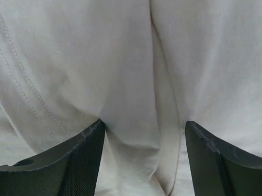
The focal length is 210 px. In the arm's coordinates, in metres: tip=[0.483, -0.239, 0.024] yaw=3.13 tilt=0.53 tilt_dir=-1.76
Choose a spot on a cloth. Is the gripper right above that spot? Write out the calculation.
Cloth: at (203, 53)
Spot straight below the gripper: (146, 125)
Offset right in the image ≈ 0.037 m
Offset up in the image ≈ 0.051 m
Image right, in the arm's axes = (cos(yaw), sin(yaw)) = (cos(3.13), sin(3.13)) = (-1.000, 0.012)
Image up, in the arm's axes = (-sin(yaw), cos(yaw)) = (-0.012, -1.000)
Move = offset right × image right + offset up × image up = 0.037 × (-1.000, 0.012) + 0.051 × (-0.012, -1.000) = (-0.038, -0.051) m
New position = tip + move = (0.483, -0.239) + (-0.038, -0.051) = (0.445, -0.290) m
Distance to move = √((-0.038)² + (-0.051)²) = 0.064 m
Lined up (within 0.02 m)? 0.064 ≥ 0.02, so no
